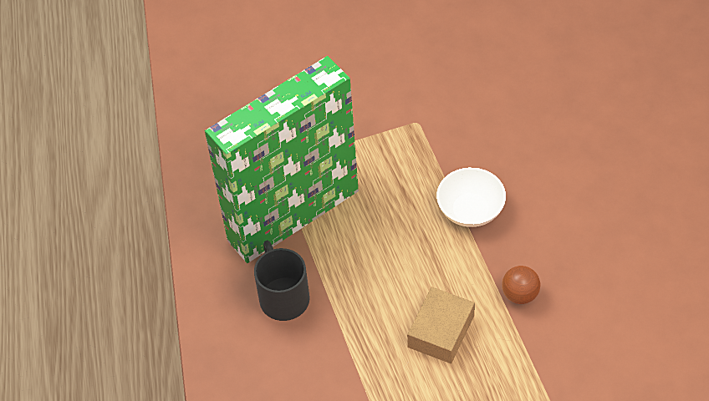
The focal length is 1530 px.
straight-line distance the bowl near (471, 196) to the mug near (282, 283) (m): 0.33
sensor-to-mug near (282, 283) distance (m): 2.31
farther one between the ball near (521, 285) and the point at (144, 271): point at (144, 271)
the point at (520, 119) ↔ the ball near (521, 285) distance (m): 0.35
